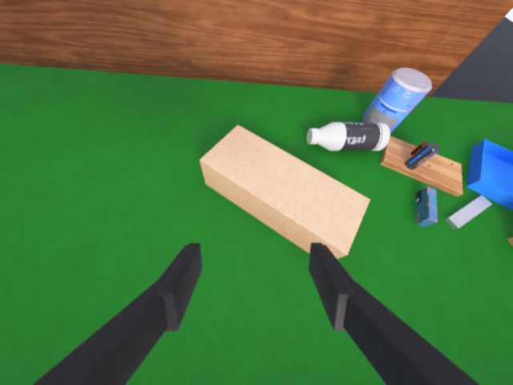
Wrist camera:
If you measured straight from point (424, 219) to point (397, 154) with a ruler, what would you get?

Roughly 14.7 centimetres

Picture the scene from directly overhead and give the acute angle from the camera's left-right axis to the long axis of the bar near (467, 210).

Roughly 28 degrees

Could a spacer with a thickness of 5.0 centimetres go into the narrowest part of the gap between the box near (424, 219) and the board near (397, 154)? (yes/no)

No

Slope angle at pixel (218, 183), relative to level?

Roughly 90 degrees

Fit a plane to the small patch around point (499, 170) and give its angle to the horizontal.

Roughly 0 degrees

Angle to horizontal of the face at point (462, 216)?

Roughly 0 degrees

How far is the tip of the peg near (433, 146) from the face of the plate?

Roughly 5.4 centimetres

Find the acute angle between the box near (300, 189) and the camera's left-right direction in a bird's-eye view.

Roughly 34 degrees

